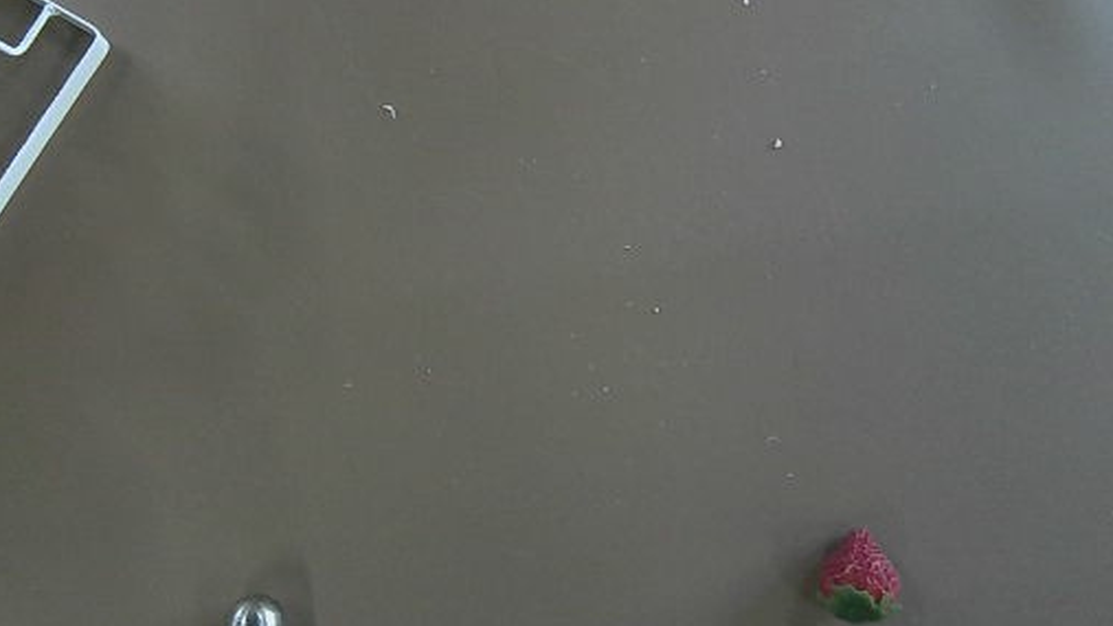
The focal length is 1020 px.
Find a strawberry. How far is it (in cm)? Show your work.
Location: (861, 583)
Edge pixels: (826, 605), (888, 559)
Span in pixels = sqrt((888 - 826)^2 + (605 - 559)^2) = 77 px
Actual span: about 3.2 cm
Depth = focal length * actual span / span in pixels = 1020 * 3.2 / 77 = 42.4 cm
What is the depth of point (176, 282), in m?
0.440
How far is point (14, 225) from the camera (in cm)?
44.0
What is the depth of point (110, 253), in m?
0.440
